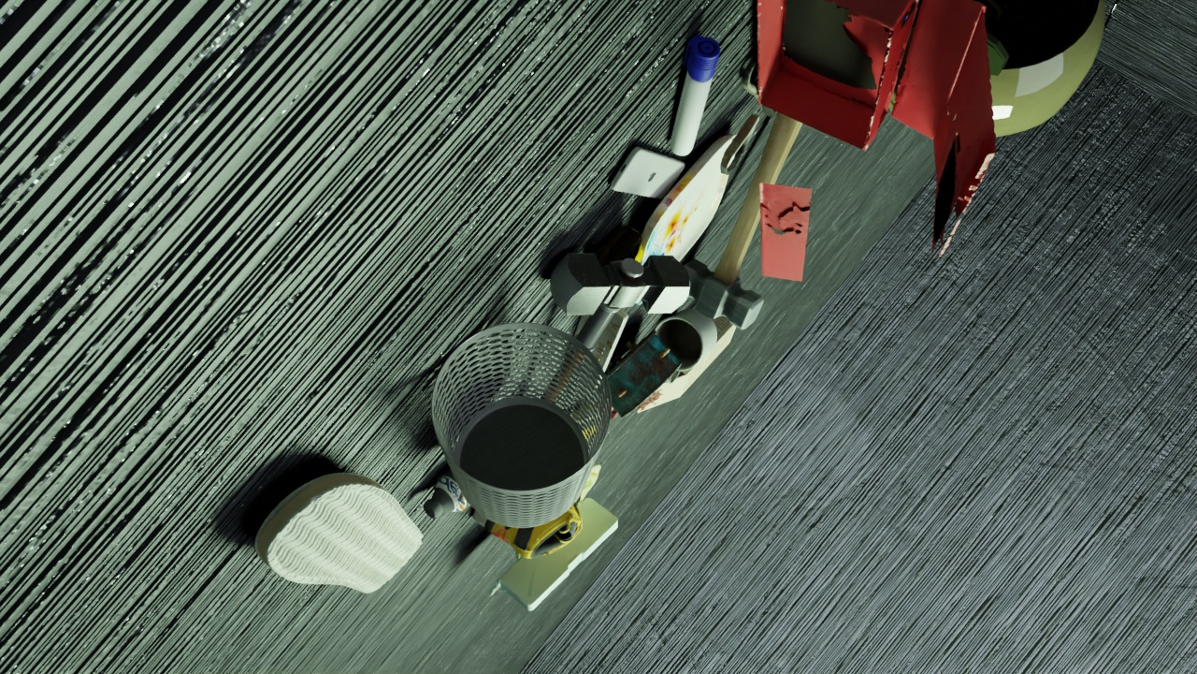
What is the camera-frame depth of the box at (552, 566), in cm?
129.4
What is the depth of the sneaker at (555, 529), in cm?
119.5
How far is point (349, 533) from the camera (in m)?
0.739
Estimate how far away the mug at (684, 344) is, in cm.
131.8
